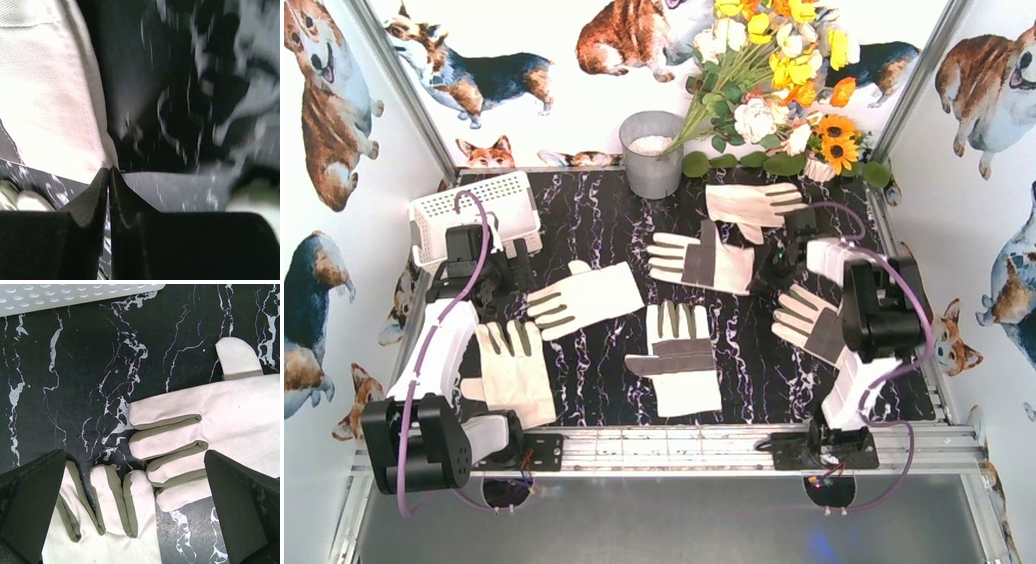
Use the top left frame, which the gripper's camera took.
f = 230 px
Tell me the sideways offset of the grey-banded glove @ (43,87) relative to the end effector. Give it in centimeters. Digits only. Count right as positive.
-3.8
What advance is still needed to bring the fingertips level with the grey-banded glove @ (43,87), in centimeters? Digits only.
2.8
